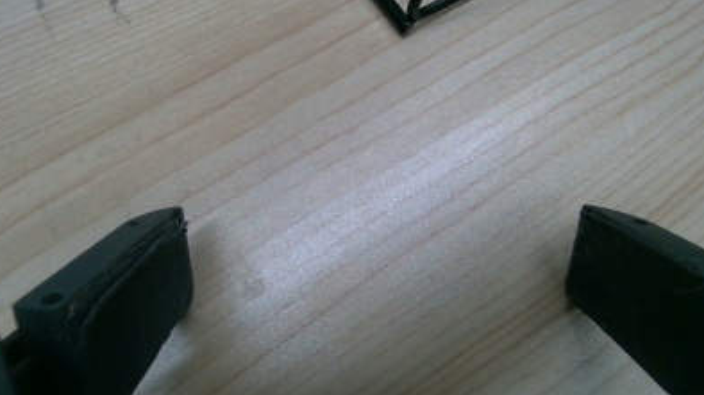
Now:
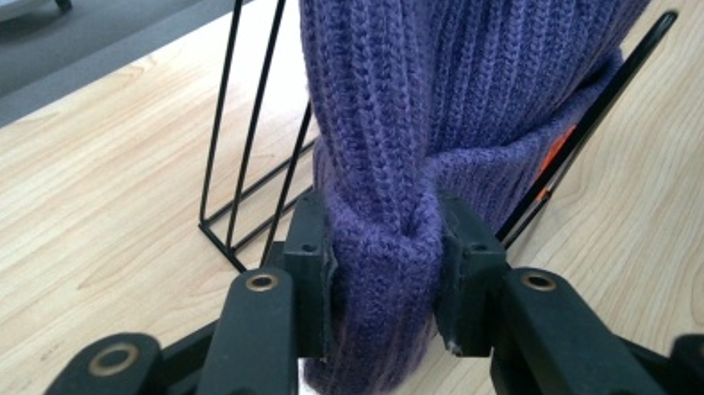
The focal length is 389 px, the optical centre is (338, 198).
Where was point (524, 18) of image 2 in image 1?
out of view
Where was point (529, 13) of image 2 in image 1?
out of view
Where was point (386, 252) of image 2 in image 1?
moved
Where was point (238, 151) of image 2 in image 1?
out of view
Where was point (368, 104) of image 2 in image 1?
moved
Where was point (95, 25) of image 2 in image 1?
out of view
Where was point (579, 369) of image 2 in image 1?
on the gripper
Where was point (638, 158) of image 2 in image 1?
out of view
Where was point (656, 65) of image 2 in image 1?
out of view
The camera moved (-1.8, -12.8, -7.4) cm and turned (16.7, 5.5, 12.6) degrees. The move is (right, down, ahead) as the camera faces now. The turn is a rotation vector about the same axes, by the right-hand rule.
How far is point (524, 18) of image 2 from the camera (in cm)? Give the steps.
In image 1: out of view, so can't triangulate
Estimated depth ≈ 8.8 cm
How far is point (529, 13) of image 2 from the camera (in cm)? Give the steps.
In image 1: out of view, so can't triangulate
Estimated depth ≈ 8.8 cm
